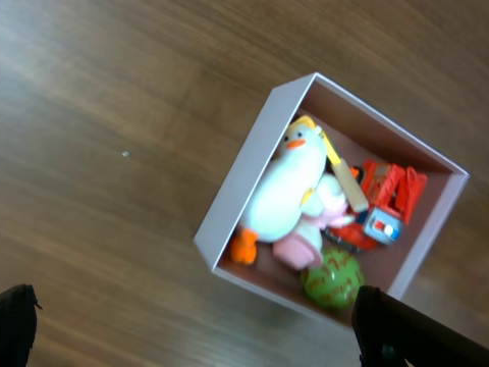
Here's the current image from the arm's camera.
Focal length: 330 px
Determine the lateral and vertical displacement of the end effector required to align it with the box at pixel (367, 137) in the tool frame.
Right by 187 mm, then down by 41 mm

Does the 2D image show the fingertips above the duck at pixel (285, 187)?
No

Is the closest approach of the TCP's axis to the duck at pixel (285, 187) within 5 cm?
No

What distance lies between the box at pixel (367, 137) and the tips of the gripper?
338 mm

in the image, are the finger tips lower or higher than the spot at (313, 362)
Higher

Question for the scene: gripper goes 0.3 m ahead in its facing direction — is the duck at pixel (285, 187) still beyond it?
No

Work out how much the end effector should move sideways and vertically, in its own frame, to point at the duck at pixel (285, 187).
Right by 84 mm, then down by 69 mm

